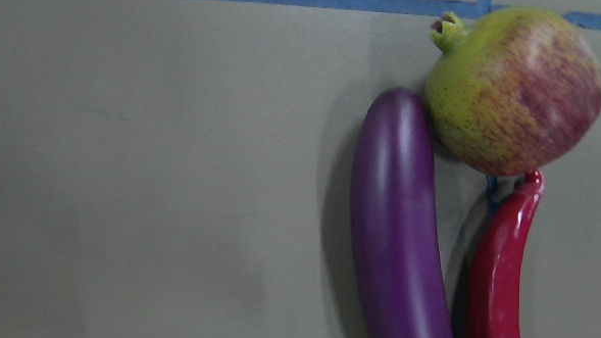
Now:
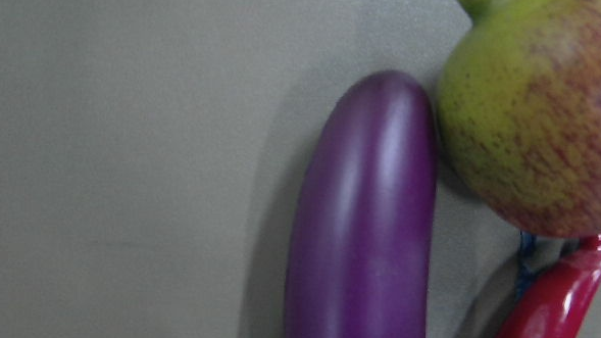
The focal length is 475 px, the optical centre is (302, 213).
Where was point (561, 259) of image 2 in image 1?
[514, 191]
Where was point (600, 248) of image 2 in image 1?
[537, 181]
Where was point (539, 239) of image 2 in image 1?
[499, 180]
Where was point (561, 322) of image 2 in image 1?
[517, 228]
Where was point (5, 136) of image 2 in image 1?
[164, 156]
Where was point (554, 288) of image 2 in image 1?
[511, 209]
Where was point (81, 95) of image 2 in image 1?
[206, 124]
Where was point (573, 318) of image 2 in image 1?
[524, 225]
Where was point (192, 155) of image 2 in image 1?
[278, 154]
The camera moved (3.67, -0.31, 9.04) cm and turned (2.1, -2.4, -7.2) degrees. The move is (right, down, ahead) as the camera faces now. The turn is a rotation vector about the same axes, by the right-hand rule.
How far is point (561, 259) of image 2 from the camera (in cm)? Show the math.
In image 1: (514, 191)
Lens distortion: small
Corrected for the turn = (514, 191) rotated by (-2.1, 2.4, 7.2) degrees = (538, 237)
Disparity in x = 538 − 561 = -23 px
Pixels from centre = 538 − 302 = 236 px
Depth = (focal length × move right − pixels from centre × move ahead) ÷ disparity = (475 × 3.67 − 236 × 9.04) ÷ (-23) = (1743.25 − 2133.44) ÷ (-23) = -390.19 ÷ (-23) = 17.0 cm
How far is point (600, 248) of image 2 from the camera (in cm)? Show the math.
In image 1: (537, 181)
Lens distortion: small
Corrected for the turn = (537, 181) rotated by (-2.1, 2.4, 7.2) degrees = (563, 229)
Disparity in x = 563 − 600 = -37 px
Pixels from centre = 563 − 302 = 261 px
Depth = (focal length × move right − pixels from centre × move ahead) ÷ disparity = (475 × 3.67 − 261 × 9.04) ÷ (-37) = (1743.25 − 2359.44) ÷ (-37) = -616.19 ÷ (-37) = 16.7 cm
